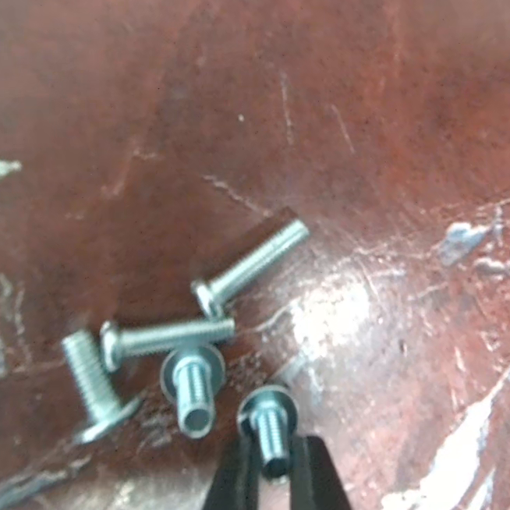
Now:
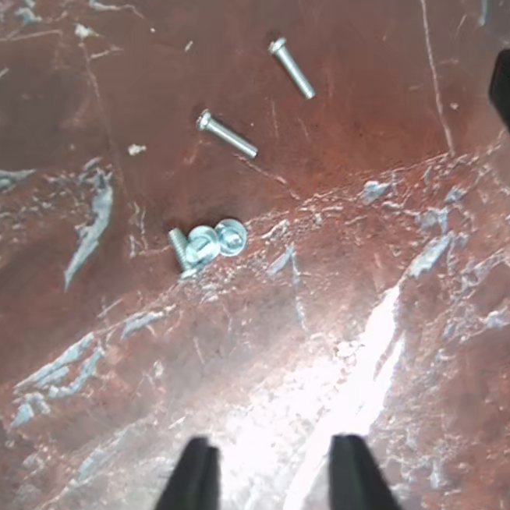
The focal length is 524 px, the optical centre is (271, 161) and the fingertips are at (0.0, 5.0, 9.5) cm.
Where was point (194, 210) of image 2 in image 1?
[126, 286]
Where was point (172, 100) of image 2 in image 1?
[74, 65]
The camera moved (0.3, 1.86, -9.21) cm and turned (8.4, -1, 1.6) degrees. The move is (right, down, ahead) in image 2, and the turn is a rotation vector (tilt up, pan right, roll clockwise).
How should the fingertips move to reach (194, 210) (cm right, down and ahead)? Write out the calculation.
Same point in image 1: (126, 286)
Lens distortion: small
Without the rotation = (126, 286) rotated by (-8.4, 1, -1.6) degrees = (134, 374)
Shift in y = 374 - 210 = 164 px
Pixels from centre = 374 - 161 = 213 px
Depth = (focal length * move down - pixels from centre * move ahead) / shift = (524 * 1.86 - 213 * (-9.21)) / 164 = (974.64 - (-1961.73)) / 164 = 2936.37 / 164 = 17.9 cm
Right of the camera = (x - centre x) * depth / focal length = (194 - 271) * 17.9 / 524 = -2.6 cm
Down from the camera = (y - centre y) * depth / focal length = (210 - 161) * 17.9 / 524 = 1.7 cm
From the fingertips = (right, down, depth) - fingertips = (-2.6, 1.7, 17.9) - (0.0, 5.0, 9.5) = (-2.6, -3.3, 8.4) cm
Between the fingers? no
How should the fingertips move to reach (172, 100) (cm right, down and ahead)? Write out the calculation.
Same point in image 1: (74, 65)
Lens distortion: small
Without the rotation = (74, 65) rotated by (-8.4, 1, -1.6) degrees = (86, 148)
Shift in x = 86 - 172 = -86 px
Pixels from centre = 86 - 271 = -185 px
Depth = (focal length * move right - pixels from centre * move ahead) / shift = (524 * 0.3 - (-185) * (-9.21)) / (-86) = (157.2 - 1703.85) / (-86) = -1546.65 / (-86) = 18.0 cm
Right of the camera = (x - centre x) * depth / focal length = (172 - 271) * 18.0 / 524 = -3.4 cm
Down from the camera = (y - centre y) * depth / focal length = (100 - 161) * 18.0 / 524 = -2.1 cm
From the fingertips = (right, down, depth) - fingertips = (-3.4, -2.1, 18.0) - (0.0, 5.0, 9.5) = (-3.4, -7.1, 8.5) cm
Between the fingers? no
